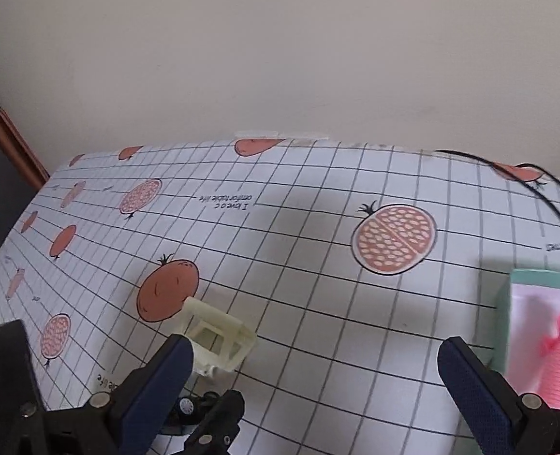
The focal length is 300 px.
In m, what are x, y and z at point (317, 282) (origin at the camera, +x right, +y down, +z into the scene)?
(0.027, 0.040, 0.213)

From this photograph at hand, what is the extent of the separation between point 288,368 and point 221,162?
0.851 feet

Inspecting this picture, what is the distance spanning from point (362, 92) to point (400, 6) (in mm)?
122

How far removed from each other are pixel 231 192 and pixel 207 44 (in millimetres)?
234

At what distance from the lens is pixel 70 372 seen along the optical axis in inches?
8.87

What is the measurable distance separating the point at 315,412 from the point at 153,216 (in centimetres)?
27.9

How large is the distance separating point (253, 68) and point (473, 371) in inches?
15.91

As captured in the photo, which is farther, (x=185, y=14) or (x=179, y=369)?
(x=185, y=14)

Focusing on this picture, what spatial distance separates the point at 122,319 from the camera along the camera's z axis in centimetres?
24.8

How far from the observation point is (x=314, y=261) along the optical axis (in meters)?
0.23

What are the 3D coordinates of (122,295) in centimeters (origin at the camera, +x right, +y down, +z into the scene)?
(-16.2, 6.5, 26.8)

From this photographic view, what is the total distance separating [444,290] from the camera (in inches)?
6.97

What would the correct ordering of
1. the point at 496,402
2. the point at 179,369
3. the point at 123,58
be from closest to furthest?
the point at 496,402, the point at 179,369, the point at 123,58

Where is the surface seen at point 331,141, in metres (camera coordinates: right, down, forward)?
(0.056, -0.095, 0.316)

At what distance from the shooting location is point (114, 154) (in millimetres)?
520

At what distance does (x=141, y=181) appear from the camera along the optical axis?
0.41 meters

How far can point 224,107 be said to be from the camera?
0.43 meters

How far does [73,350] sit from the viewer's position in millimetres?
242

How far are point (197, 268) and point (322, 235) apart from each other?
4.51 inches

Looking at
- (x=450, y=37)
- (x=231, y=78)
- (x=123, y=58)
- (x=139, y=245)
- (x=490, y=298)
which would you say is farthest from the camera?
(x=123, y=58)

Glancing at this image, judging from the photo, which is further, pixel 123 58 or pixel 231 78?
pixel 123 58

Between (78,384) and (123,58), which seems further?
(123,58)

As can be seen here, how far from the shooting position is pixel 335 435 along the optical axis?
141 mm
